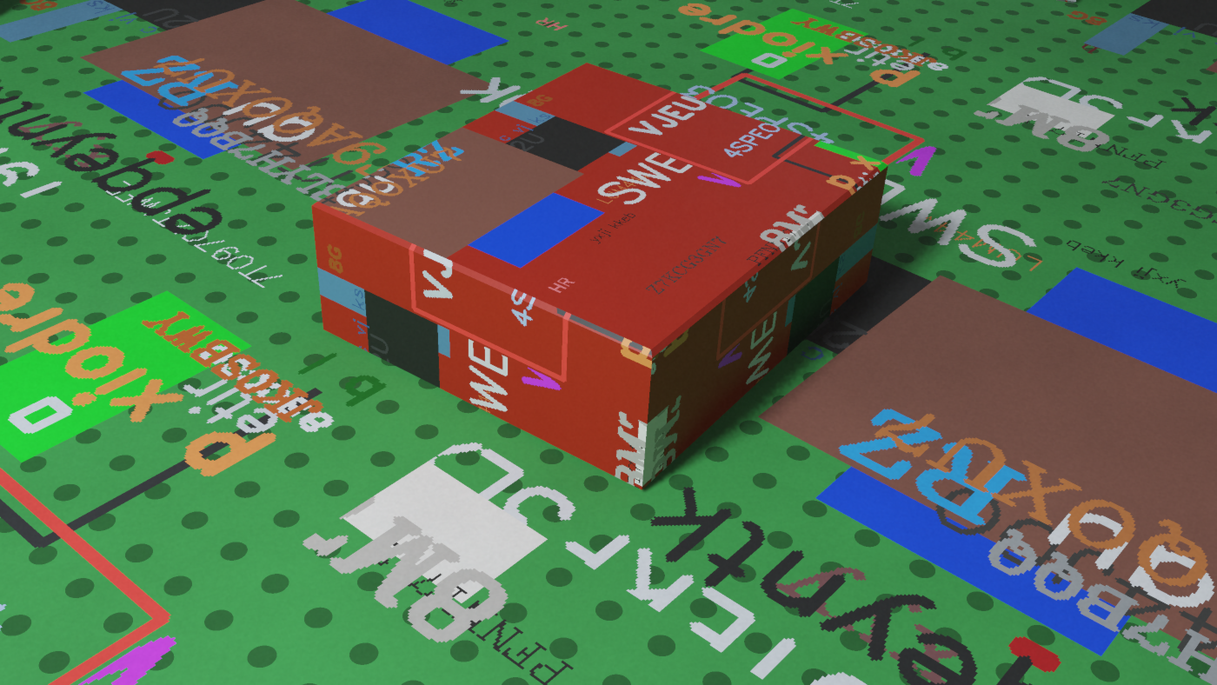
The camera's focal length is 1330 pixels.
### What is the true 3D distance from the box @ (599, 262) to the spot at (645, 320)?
approx. 1.8 cm

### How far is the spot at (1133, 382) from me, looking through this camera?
approx. 25.1 cm

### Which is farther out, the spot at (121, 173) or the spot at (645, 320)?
the spot at (121, 173)

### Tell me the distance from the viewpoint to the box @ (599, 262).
approx. 22.3 cm

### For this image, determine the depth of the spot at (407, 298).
approx. 23.2 cm

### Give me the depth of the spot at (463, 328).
approx. 22.6 cm

